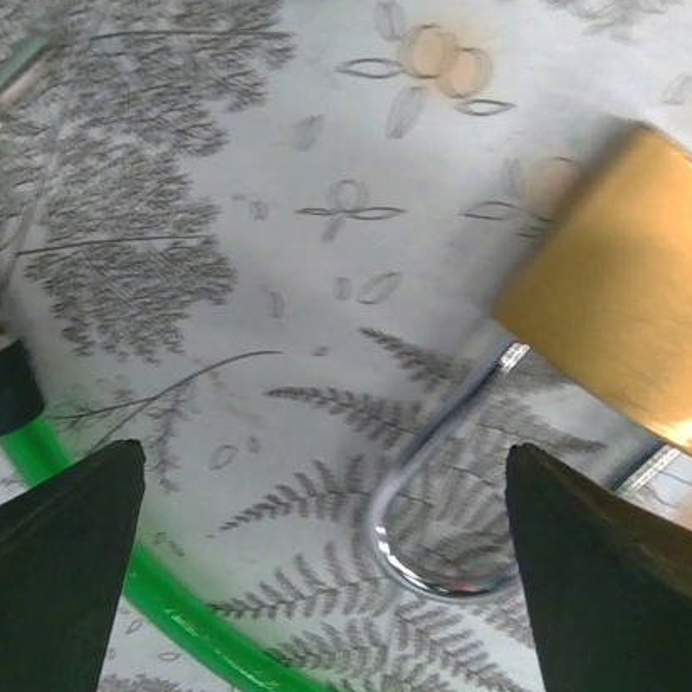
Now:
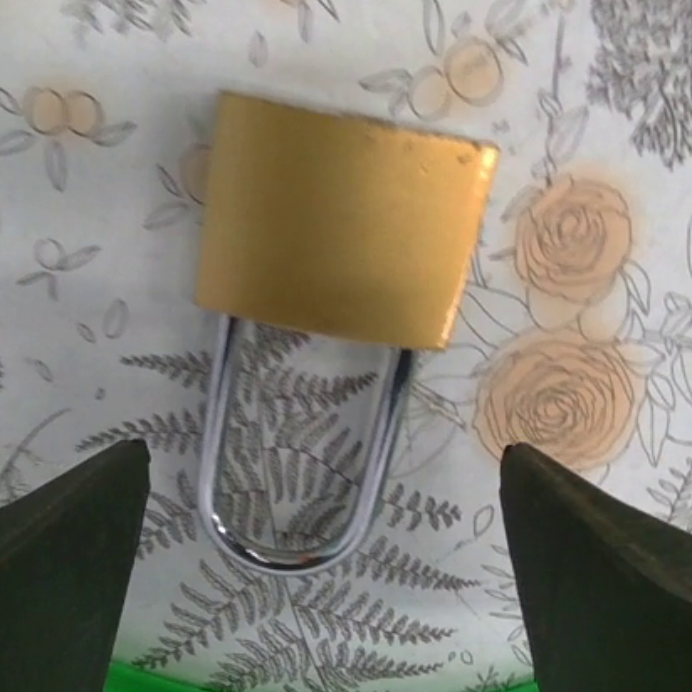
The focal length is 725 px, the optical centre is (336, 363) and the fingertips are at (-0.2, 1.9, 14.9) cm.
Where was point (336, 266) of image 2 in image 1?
[660, 344]
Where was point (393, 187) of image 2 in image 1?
out of view
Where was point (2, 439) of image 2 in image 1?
[195, 351]
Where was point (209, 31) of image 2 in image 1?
[643, 46]
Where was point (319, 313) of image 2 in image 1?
[615, 380]
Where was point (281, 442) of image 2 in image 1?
[474, 469]
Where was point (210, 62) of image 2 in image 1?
[624, 80]
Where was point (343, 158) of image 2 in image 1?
out of view
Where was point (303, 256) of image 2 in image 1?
[632, 320]
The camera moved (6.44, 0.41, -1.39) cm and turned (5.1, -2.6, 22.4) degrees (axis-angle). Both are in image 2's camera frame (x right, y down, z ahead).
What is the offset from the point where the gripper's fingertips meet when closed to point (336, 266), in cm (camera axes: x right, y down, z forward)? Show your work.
Match in image 1: (660, 344)
Lens distortion: small
With the camera's turn undone = (660, 344) rotated by (-5.1, 2.6, -22.4) degrees = (677, 277)
Shift in x = 677 − 336 = 341 px
Pixels from centre = 677 − 336 = 341 px
Depth = (focal length × move right − pixels from centre × move ahead) / shift = (725 × 6.44 − 341 × (-1.39)) / 341 = (4669 − (-473.99)) / 341 = 5142.99 / 341 = 15.1 cm
Right of the camera = (x − centre x) × depth / focal length = (336 − 336) × 15.1 / 725 = 0.0 cm
Down from the camera = (y − centre y) × depth / focal length = (266 − 363) × 15.1 / 725 = -2.0 cm
Offset = (right, down, depth) − fingertips = (0.0, -2.0, 15.1) − (-0.2, 1.9, 14.9) = (0.2, -3.9, 0.2) cm
Between the fingers? no
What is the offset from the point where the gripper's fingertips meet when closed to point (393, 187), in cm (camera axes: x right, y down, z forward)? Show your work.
Match in image 1: out of view, so can't triangulate
Estimated depth ≈ 14.2 cm
Right of the camera = (x − centre x) × depth / focal length = (393 − 336) × 14.2 / 725 = 1.1 cm
Down from the camera = (y − centre y) × depth / focal length = (187 − 363) × 14.2 / 725 = -3.4 cm
Offset = (right, down, depth) − fingertips = (1.1, -3.4, 14.2) − (-0.2, 1.9, 14.9) = (1.3, -5.3, -0.7) cm
Between the fingers? no
